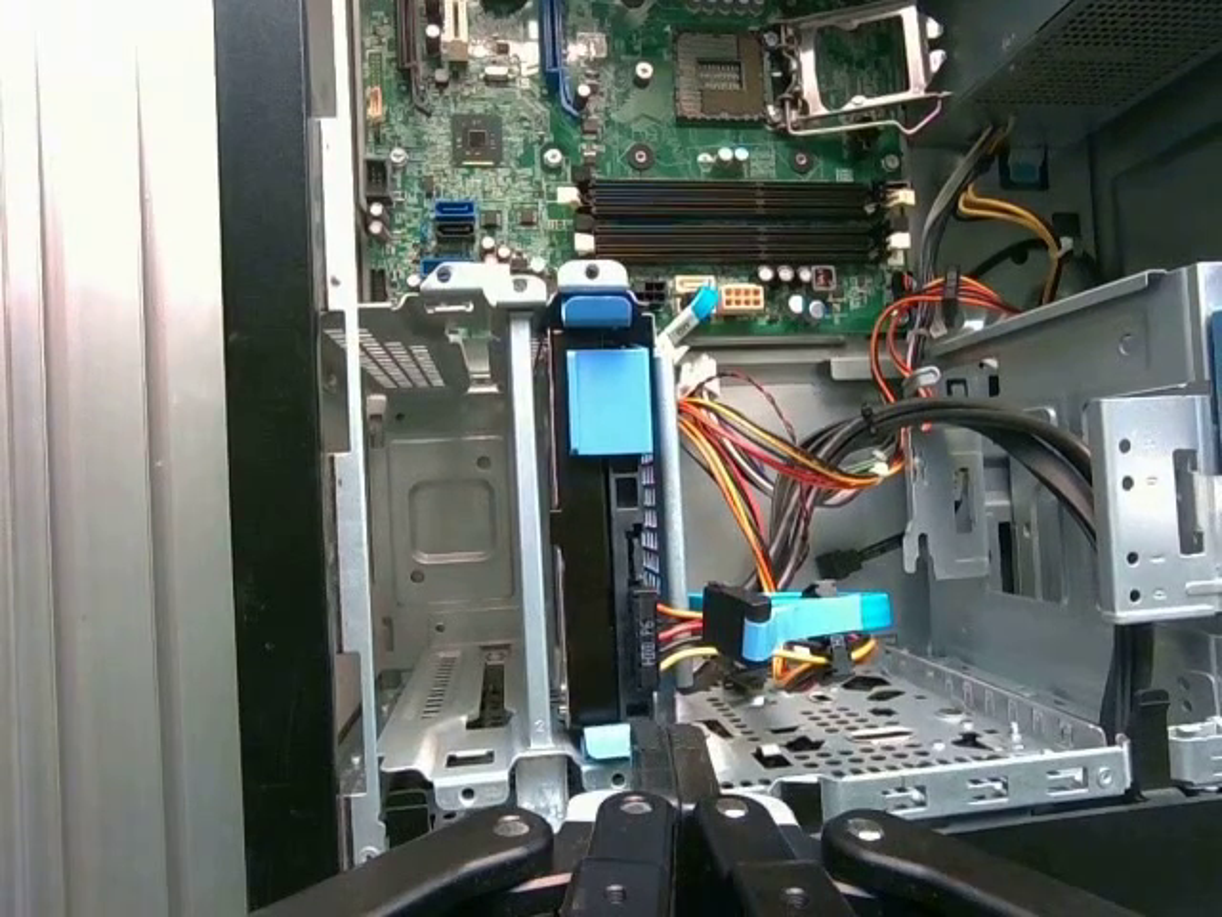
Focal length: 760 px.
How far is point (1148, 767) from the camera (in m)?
0.19
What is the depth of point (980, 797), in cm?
18.5
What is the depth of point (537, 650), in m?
0.19
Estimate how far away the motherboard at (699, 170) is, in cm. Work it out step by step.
True span: about 24.2 cm
Edge pixels: (363, 170), (904, 170)
Span in the image = 904 - 363 = 541 px
Depth = focal length * true span / span in the image = 760 * 24.2 / 541 = 34.0 cm
